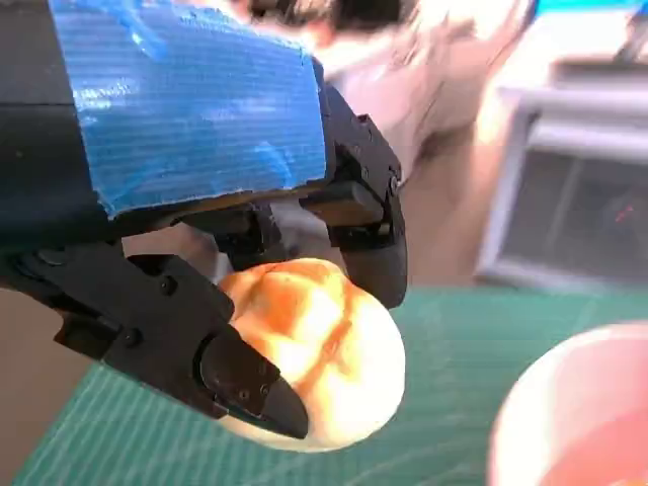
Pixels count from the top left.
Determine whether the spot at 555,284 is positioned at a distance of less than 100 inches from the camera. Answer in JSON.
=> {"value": true}
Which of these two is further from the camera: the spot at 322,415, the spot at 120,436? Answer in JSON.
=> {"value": "spot at 120,436"}
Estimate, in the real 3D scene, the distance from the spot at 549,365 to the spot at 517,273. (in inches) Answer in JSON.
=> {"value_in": 46.4}
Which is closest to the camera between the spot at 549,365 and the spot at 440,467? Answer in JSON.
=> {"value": "spot at 549,365"}
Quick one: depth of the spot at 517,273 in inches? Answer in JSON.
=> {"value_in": 48.6}
